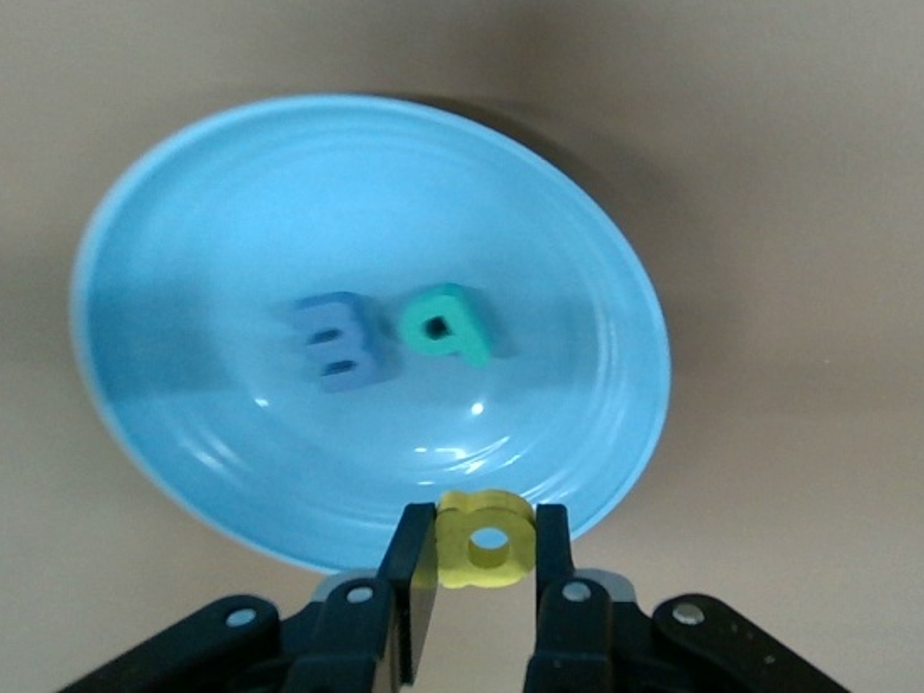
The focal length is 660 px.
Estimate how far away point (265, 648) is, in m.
0.107
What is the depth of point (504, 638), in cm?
32.4
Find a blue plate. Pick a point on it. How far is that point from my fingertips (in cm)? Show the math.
Where the fingertips would meet: pixel (483, 542), depth ≈ 16.4 cm
Blue plate: pixel (285, 213), depth ≈ 20.3 cm
Ahead = object depth - fingertip depth = 20.3 - 16.4 = 3.9 cm
Right of the fingertips ≈ -6.4 cm
Down from the fingertips ≈ -8.8 cm
Total distance = sqrt(ahead^2 + right^2 + down^2) = sqrt(3.9^2 + (-6.4)^2 + (-8.8)^2) = 11.6 cm
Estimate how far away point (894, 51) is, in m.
0.191
